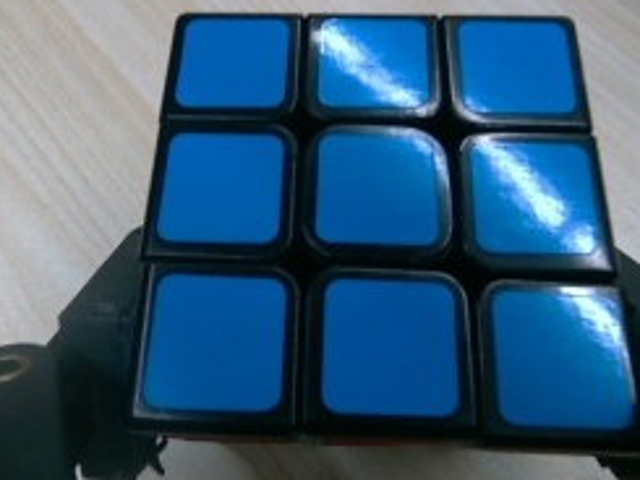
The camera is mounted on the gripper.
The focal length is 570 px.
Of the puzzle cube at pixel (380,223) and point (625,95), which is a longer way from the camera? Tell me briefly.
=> The farther one is point (625,95).
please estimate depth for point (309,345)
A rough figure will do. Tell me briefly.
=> It's 0.06 m away.
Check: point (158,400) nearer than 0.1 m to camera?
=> Yes.
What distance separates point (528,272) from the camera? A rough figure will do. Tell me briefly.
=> Its depth is about 0.07 m.
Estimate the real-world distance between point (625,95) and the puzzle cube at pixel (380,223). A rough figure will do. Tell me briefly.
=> Just about 0.11 m.
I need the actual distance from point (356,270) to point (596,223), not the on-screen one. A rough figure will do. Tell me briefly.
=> It's about 0.03 m.
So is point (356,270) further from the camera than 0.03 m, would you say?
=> Yes.
